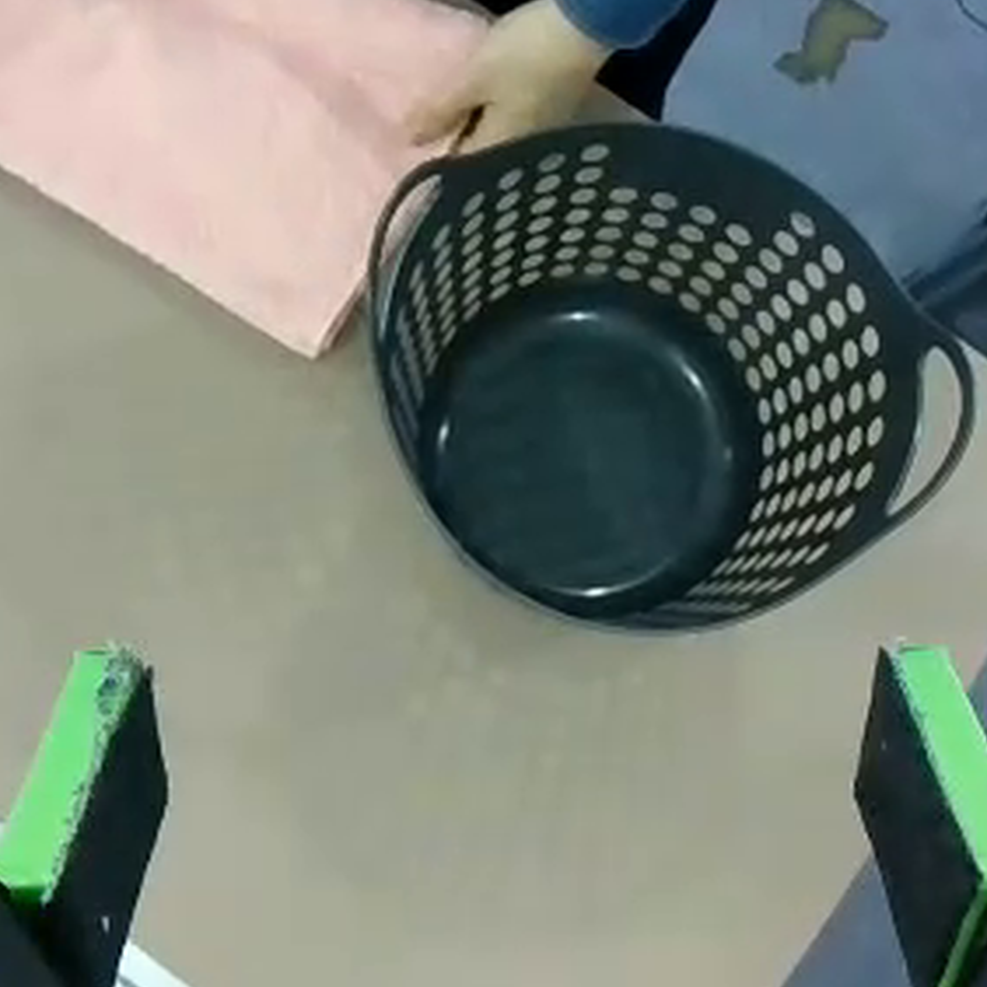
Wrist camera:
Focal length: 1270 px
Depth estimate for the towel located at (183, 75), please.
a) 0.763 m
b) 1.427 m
a)
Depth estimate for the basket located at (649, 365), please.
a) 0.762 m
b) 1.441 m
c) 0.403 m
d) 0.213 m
a)
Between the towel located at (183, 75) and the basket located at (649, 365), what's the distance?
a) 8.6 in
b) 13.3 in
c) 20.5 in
b)
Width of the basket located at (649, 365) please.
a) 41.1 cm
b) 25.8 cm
b)
